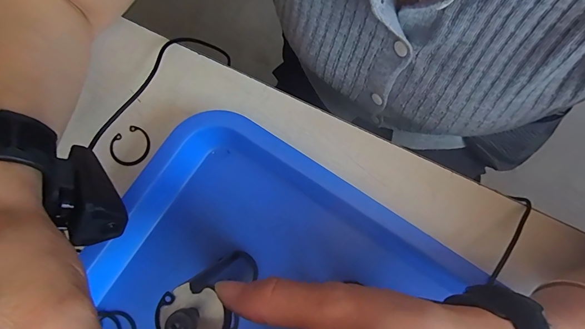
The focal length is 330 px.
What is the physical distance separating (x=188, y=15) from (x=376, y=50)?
0.90m

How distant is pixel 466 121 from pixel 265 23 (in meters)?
1.09

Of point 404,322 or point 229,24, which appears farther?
point 229,24

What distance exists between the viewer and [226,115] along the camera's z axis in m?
0.27

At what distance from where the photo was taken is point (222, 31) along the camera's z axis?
3.587 feet

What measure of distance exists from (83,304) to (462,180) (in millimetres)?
285

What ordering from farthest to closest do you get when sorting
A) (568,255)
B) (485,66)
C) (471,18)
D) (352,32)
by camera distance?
(568,255) > (352,32) > (485,66) > (471,18)

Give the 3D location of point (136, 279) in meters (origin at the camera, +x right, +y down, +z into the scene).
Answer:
(-0.134, 0.099, 0.282)

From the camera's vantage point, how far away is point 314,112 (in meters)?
0.30

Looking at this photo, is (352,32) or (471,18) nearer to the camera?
(471,18)

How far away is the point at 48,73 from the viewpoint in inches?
8.46

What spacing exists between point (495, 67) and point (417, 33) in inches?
2.04

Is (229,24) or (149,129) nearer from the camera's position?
(149,129)

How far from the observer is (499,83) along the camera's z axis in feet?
0.69

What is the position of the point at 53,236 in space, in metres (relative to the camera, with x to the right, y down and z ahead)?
(-0.103, 0.031, 0.142)

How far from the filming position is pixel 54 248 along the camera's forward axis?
13.7 centimetres

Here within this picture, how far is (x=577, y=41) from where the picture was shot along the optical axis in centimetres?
16.6

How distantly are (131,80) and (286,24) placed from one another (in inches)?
6.14

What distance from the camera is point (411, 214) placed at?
28.7 centimetres

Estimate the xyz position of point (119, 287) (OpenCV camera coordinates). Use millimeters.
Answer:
(-146, 104, 278)

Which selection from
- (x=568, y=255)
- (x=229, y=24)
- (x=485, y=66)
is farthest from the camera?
(x=229, y=24)

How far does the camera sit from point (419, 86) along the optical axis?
0.25 meters

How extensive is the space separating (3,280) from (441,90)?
0.861 ft
